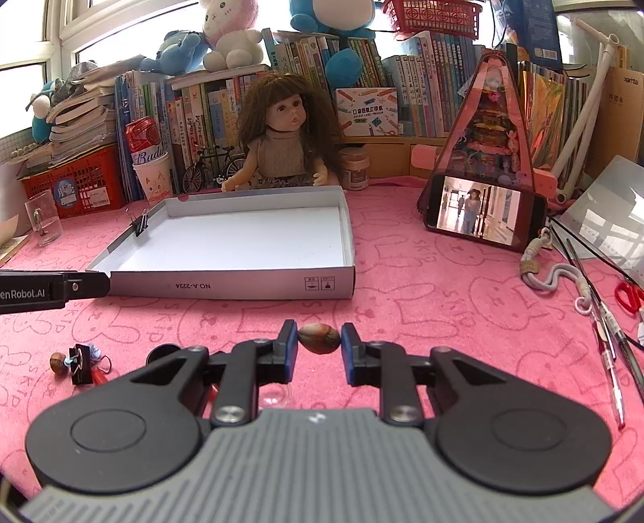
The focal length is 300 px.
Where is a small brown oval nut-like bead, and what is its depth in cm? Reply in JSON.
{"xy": [320, 339], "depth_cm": 12.8}
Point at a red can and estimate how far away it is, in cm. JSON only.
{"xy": [143, 139], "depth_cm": 46.6}
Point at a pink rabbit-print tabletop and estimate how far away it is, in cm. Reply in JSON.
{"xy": [443, 322], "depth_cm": 23.9}
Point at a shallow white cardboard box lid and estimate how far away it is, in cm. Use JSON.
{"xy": [242, 237], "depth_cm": 38.7}
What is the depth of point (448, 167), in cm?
37.2
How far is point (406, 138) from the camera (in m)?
0.535
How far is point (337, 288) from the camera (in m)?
0.268
